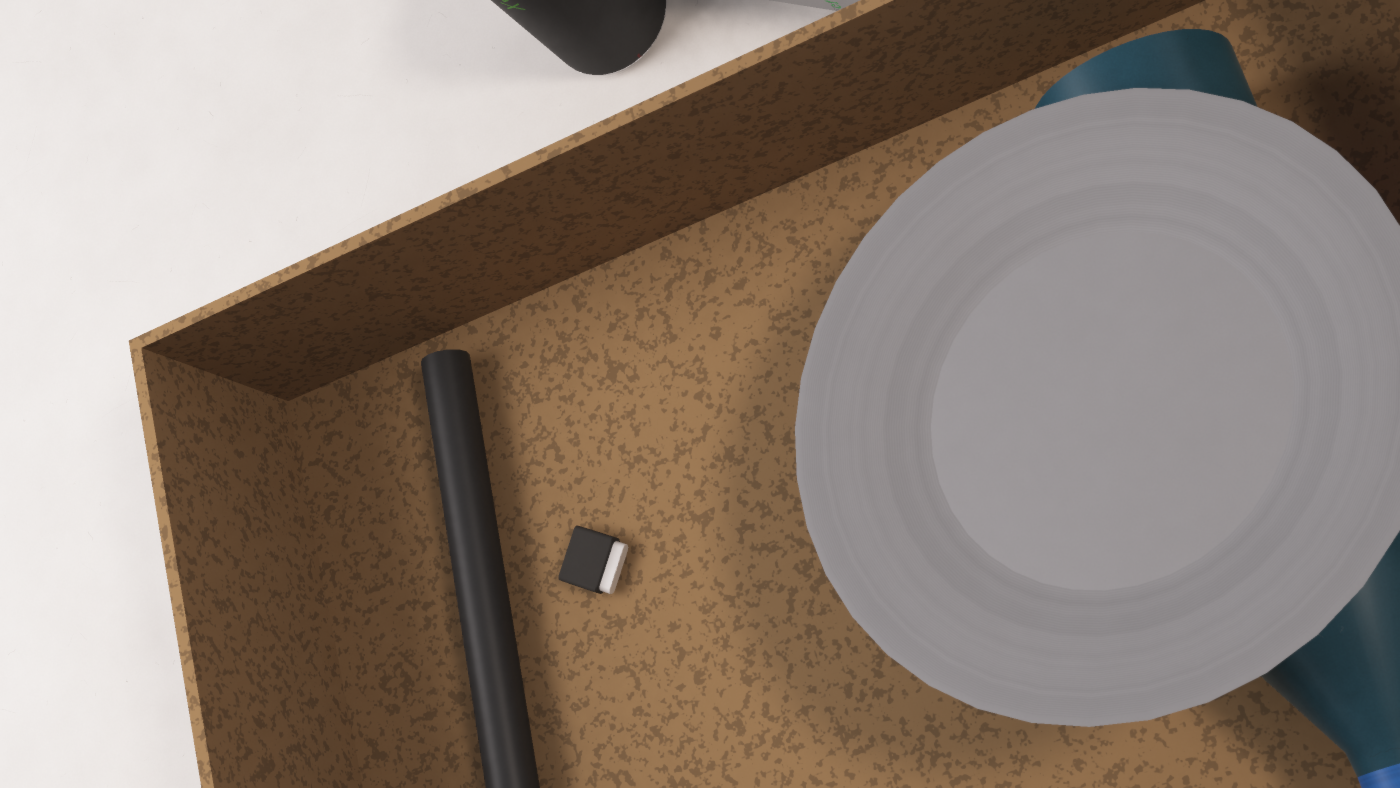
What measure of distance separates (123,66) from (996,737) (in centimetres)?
65.1

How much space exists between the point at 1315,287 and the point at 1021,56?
211 millimetres

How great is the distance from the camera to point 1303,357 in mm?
646

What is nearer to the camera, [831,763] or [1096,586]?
[1096,586]

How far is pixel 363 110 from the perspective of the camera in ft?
3.22

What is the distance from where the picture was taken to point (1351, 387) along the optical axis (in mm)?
628

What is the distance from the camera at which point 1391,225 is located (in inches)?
24.68

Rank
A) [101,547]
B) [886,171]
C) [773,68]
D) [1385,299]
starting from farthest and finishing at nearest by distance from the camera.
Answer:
[101,547], [886,171], [773,68], [1385,299]

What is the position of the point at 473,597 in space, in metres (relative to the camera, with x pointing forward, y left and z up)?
(0.853, 0.108, -0.097)

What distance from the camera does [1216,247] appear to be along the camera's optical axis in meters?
0.68

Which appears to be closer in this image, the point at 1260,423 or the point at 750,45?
the point at 1260,423

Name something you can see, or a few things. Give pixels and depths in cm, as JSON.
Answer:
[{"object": "plate", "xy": [1109, 407], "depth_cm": 68.2}]

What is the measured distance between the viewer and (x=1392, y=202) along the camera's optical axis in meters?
0.75

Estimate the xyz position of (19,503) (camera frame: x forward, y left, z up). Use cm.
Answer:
(101.6, 38.7, -6.2)

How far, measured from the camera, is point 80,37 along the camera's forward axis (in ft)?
3.54

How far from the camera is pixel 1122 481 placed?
671 mm

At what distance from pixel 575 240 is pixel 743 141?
10.3cm

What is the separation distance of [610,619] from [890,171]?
9.87 inches
